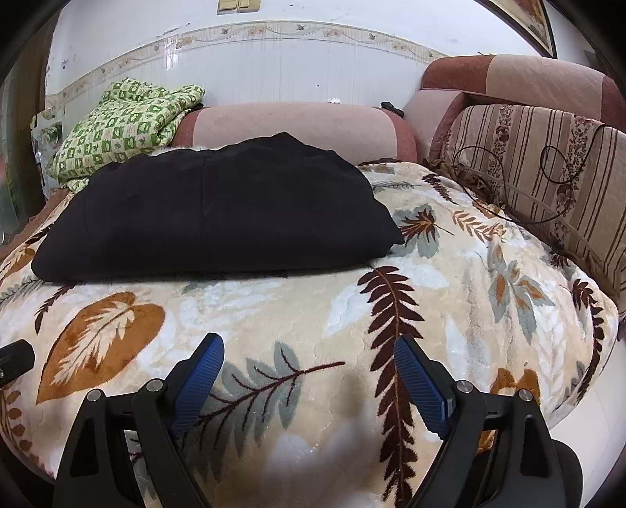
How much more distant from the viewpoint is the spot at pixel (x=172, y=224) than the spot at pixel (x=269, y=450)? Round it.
around 8 centimetres

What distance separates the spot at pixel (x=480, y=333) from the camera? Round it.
around 17 centimetres

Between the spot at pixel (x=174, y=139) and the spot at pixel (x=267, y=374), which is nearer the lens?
the spot at pixel (x=267, y=374)

